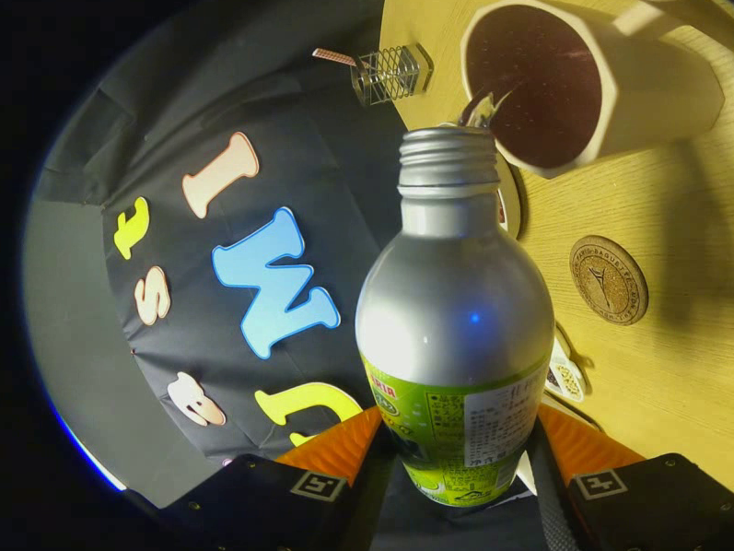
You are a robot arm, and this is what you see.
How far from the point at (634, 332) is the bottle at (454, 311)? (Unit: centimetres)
23.7

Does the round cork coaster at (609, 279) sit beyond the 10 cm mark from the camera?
yes

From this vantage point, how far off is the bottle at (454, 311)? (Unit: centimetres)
7.2

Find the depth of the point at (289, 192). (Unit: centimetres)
69.6

